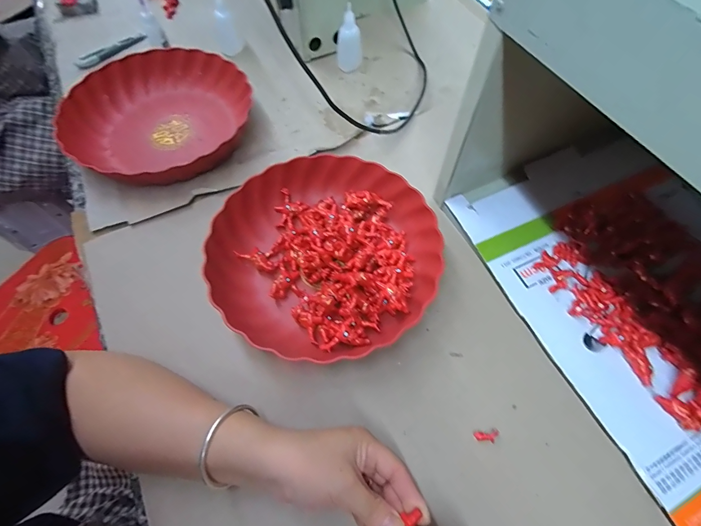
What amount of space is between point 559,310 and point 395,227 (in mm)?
205

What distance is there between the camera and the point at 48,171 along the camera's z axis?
68.5 cm

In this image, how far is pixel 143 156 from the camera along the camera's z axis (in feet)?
1.684

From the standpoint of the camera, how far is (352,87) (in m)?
0.595

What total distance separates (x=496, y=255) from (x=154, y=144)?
487 millimetres

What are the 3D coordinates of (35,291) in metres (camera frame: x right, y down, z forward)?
(-0.564, 0.052, 0.653)

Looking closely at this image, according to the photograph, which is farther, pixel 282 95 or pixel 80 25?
pixel 80 25

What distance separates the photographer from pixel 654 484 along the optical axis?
29.4cm

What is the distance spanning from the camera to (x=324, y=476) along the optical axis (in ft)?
0.821

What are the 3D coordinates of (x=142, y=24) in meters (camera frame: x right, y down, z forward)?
(-0.353, -0.406, 0.628)

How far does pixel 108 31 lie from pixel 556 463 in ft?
3.093

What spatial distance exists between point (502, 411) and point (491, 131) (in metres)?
0.281

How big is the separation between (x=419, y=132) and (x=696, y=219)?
361 mm

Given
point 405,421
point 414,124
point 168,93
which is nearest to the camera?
point 405,421

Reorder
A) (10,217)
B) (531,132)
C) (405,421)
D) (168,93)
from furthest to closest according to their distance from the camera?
(10,217) → (168,93) → (531,132) → (405,421)

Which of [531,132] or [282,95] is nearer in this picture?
[531,132]

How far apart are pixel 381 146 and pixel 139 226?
1.093ft

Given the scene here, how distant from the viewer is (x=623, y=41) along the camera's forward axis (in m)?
0.192

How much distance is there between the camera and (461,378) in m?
0.354

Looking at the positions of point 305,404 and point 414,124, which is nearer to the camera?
point 305,404

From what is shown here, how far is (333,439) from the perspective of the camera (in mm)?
272

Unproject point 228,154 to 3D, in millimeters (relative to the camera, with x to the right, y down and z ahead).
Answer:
(-162, -146, 486)

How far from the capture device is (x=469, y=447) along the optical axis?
325 mm
